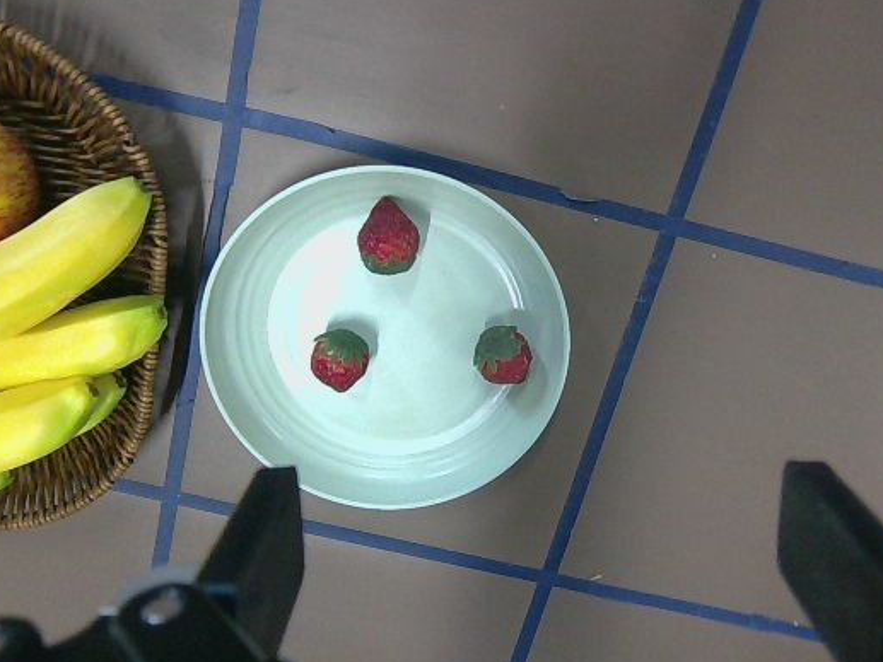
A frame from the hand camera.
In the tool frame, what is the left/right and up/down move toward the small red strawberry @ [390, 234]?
Left by 6.3cm, up by 1.5cm
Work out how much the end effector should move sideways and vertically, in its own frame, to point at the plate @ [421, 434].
Left by 5.3cm, down by 10.7cm
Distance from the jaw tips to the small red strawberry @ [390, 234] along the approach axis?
24.7cm
